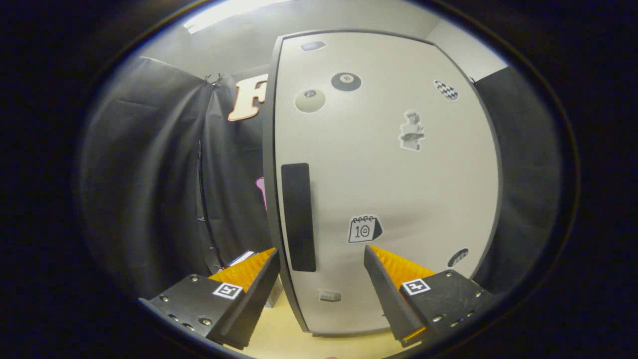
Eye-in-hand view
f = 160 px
point 335,95 camera distance (cm) = 18
distance point 441,145 to point 353,150 (cm) = 12
distance from point 424,280 to point 351,272 (cm) = 15
point 335,95 ↔ point 296,106 distance (cm) = 5
